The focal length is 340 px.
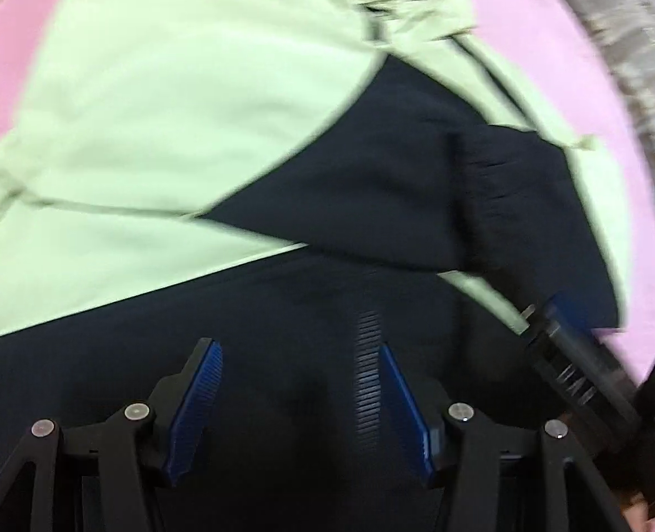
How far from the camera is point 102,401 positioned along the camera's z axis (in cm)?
14.8

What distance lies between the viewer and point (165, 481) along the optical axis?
62mm

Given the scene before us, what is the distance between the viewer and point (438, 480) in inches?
2.70

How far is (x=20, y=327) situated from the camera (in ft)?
0.460

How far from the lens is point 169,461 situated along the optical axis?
0.207 ft

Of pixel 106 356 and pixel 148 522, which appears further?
pixel 106 356

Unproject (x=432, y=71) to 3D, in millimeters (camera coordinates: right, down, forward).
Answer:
(114, -204, 309)

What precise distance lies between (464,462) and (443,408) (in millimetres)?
20

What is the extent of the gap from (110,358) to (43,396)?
5.4 centimetres

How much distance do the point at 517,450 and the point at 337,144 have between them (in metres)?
0.228

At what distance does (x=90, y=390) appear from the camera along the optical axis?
148 millimetres

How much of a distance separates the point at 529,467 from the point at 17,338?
249 millimetres

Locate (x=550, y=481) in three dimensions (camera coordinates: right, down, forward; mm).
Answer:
(52, 49, 54)

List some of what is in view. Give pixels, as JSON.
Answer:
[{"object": "jacket", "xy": [176, 135]}]

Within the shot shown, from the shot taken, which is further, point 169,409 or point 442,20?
point 442,20

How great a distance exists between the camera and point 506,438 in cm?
7.3

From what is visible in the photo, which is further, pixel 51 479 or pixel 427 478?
pixel 427 478

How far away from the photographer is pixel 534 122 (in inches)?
14.32
